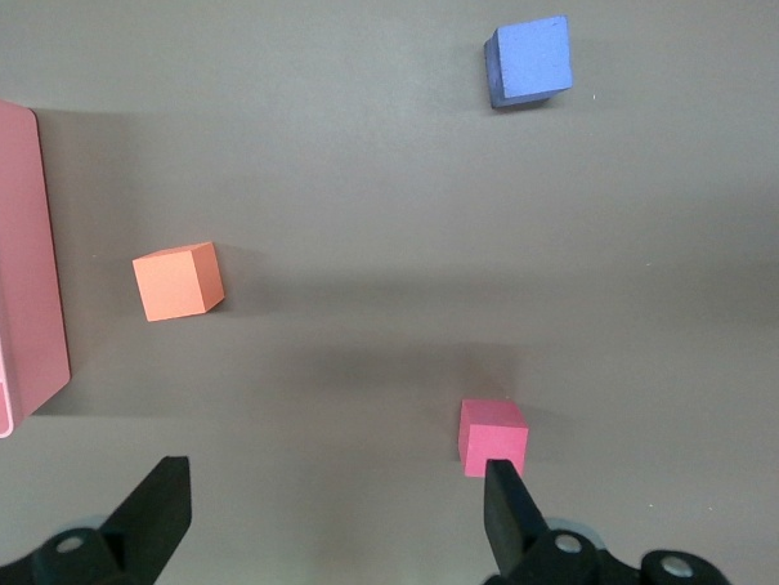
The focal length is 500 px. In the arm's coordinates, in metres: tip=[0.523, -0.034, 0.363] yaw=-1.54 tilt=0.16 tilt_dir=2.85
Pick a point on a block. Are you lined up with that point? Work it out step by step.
Block: pixel (179, 278)
Where the gripper would land: (378, 256)
Offset right in the picture: about -0.189 m
Offset up in the picture: about -0.009 m
Picture right, in the arm's axes = (cos(yaw), sin(yaw)) = (cos(-1.54), sin(-1.54)) = (0.031, -1.000)
Picture up, in the arm's axes = (-sin(yaw), cos(yaw)) = (1.000, 0.031)
Move = offset right * picture right + offset up * picture up = -0.189 * (0.031, -1.000) + (-0.009) * (1.000, 0.031) = (-0.015, 0.189) m
Goal = tip + move = (0.523, -0.034) + (-0.015, 0.189) = (0.508, 0.155) m
Distance to move = sqrt((-0.015)^2 + 0.189^2) = 0.190 m
Lined up (within 0.02 m)? 0.190 >= 0.02, so no
